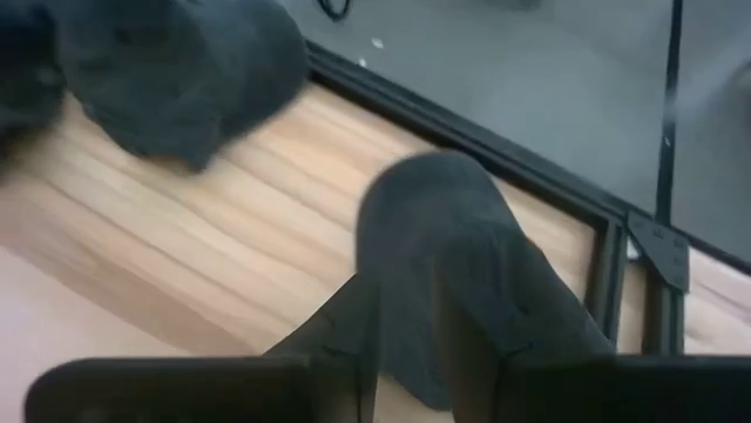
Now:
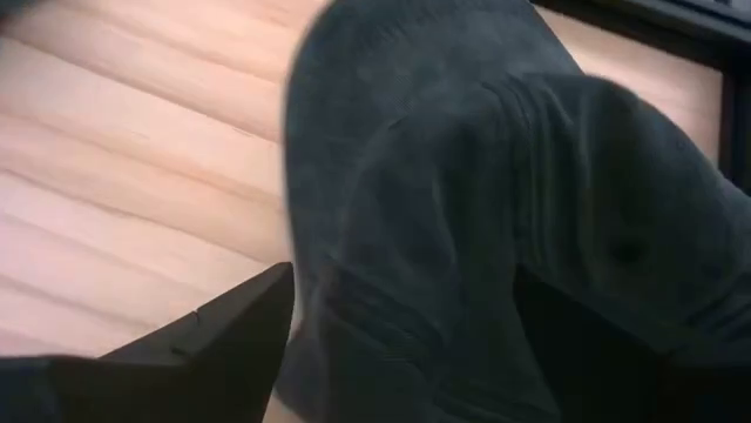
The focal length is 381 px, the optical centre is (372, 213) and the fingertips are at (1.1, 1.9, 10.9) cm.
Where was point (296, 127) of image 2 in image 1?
[364, 229]
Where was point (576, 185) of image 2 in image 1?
[499, 279]
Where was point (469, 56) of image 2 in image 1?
[457, 208]
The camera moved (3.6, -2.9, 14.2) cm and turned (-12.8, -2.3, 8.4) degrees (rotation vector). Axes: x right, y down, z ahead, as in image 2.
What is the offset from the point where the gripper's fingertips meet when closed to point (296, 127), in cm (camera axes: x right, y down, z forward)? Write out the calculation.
In image 1: (364, 229)
Lens distortion: small
With the camera's turn undone = (364, 229) rotated by (12.8, 2.3, -8.4) degrees = (375, 143)
Parallax in x = 375 − 296 = 79 px
Pixels from centre = 375 − 372 = 3 px
Depth = (focal length × move right − pixels from centre × move ahead) / parallax = (381 × 3.6 − 3 × 14.2) / 79 = (1371.6 − 42.6) / 79 = 1329 / 79 = 16.8 cm
Right of the camera = (x − centre x) × depth / focal length = (296 − 372) × 16.8 / 381 = -3.4 cm
Down from the camera = (y − centre y) × depth / focal length = (127 − 213) × 16.8 / 381 = -3.8 cm
Offset = (right, down, depth) − fingertips = (-3.4, -3.8, 16.8) − (1.1, 1.9, 10.9) = (-4.5, -5.7, 5.9) cm
Between the fingers? no
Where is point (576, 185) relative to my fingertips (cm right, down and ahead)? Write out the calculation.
In image 1: (499, 279)
Lens distortion: too large to triangulate
Estimated depth ≈ 14.1 cm
Right of the camera = (x − centre x) × depth / focal length = (576 − 372) × 14.1 / 381 = 7.5 cm
Down from the camera = (y − centre y) × depth / focal length = (185 − 213) × 14.1 / 381 = -1.0 cm
Offset = (right, down, depth) − fingertips = (7.5, -1.0, 14.1) − (1.1, 1.9, 10.9) = (6.4, -2.9, 3.2) cm
Between the fingers? no
